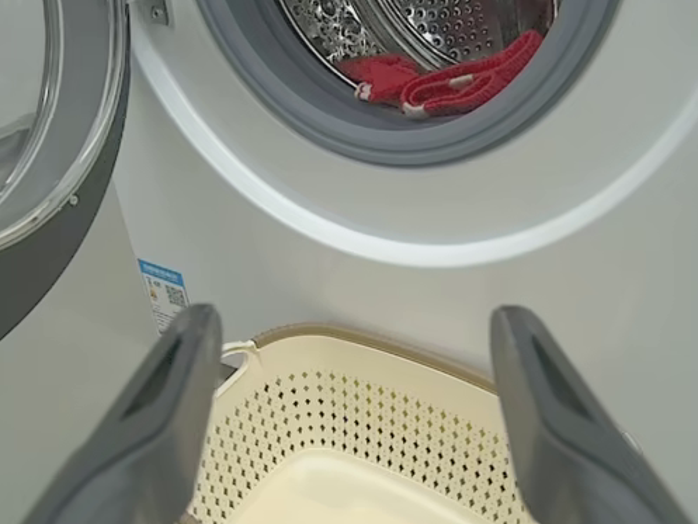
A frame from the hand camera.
Find which of the surface at (x=552, y=77) and the surface at (x=382, y=204) lies farther from the camera. -> The surface at (x=382, y=204)
Which is at less depth: the surface at (x=493, y=31) or the surface at (x=614, y=302)? -> The surface at (x=614, y=302)
Please compute the straight-line distance between the surface at (x=382, y=204) and the surface at (x=162, y=111). Answer in cm. Round it. Write numbers in words. -> Twenty centimetres
Which is the more faraway one, the surface at (x=690, y=3) or the surface at (x=162, y=111)? -> The surface at (x=162, y=111)
Please report the distance between the lens and the surface at (x=292, y=193). Answer in cm. Round it. Write numbers in words. -> Fifty-seven centimetres
How far are the surface at (x=493, y=31) and the surface at (x=552, y=77) from each other? Answer in cm. Round it. Write numbers in words. -> Thirty-eight centimetres
Tell me the distance between the surface at (x=690, y=3) and the surface at (x=292, y=193). Answer in cm. Round it. Write numbers in words. -> Thirty-one centimetres
